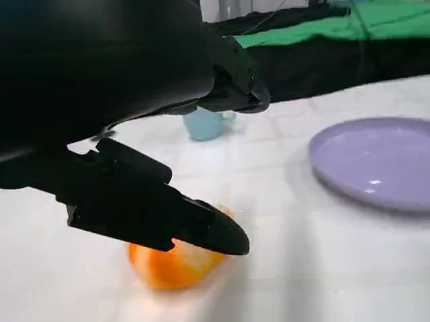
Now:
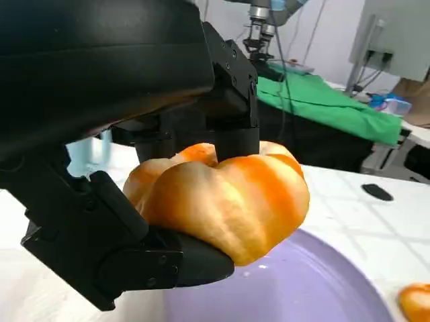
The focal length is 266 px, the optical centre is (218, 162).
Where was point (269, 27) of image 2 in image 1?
out of view
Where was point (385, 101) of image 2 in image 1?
out of view
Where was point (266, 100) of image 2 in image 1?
[339, 35]
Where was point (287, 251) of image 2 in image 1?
[392, 138]
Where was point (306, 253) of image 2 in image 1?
[409, 136]
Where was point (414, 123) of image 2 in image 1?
out of view
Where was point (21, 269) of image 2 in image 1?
[216, 179]
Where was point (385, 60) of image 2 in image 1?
out of view
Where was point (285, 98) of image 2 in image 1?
[359, 27]
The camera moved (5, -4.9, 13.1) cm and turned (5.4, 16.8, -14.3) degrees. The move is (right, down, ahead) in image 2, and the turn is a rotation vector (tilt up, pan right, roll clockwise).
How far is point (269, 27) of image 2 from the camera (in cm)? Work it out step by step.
Match in image 1: out of view, so can't triangulate
Depth ≈ 110.5 cm
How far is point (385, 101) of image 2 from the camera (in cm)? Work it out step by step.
Match in image 1: out of view, so can't triangulate
Depth ≈ 103.4 cm
